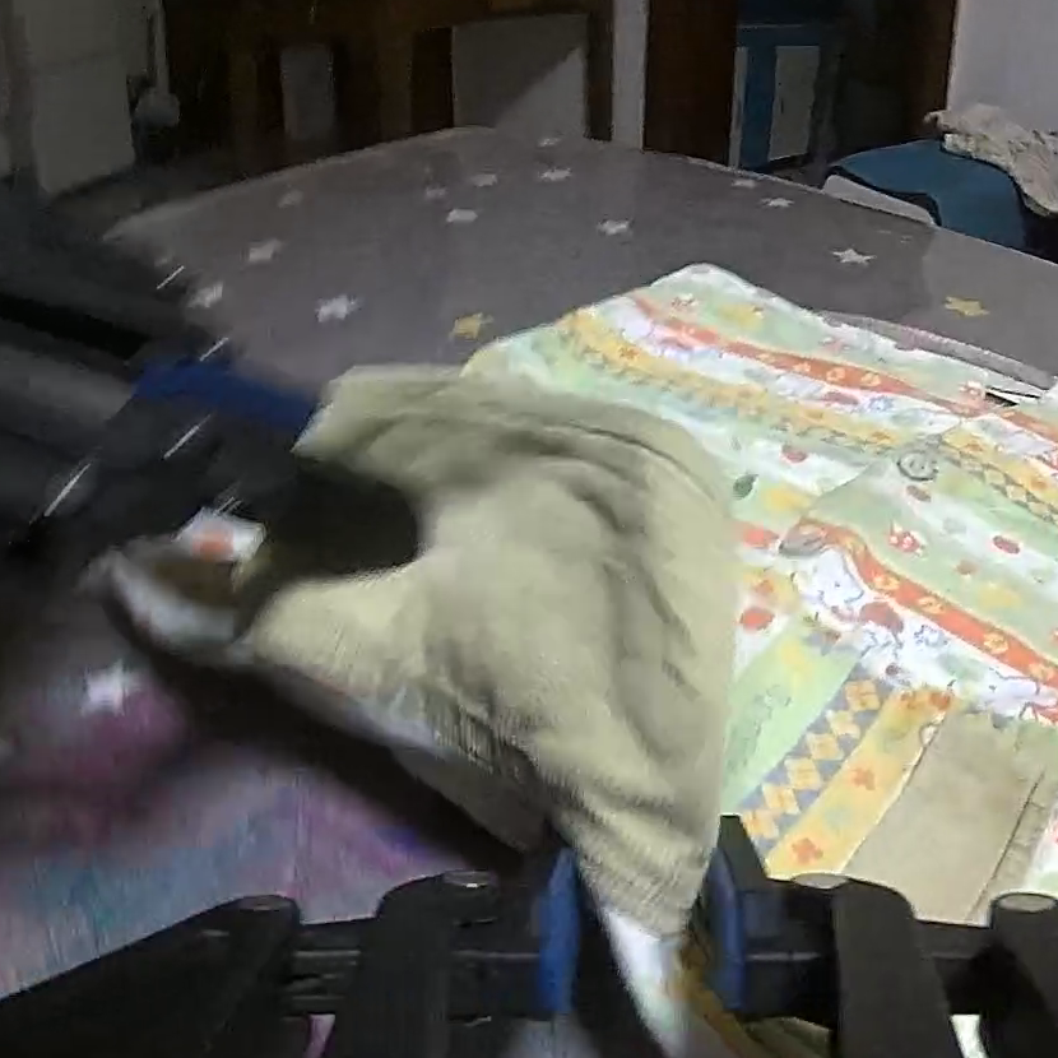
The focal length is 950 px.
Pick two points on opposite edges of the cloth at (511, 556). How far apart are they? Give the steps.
Real size ≈ 7.1 cm
Edges: (396, 745), (606, 404)
Size in the image = sqrt((606 - 396)^2 + (745 - 404)^2) = 400 px
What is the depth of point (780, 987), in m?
0.10
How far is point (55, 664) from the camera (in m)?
0.24
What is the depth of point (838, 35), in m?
3.12
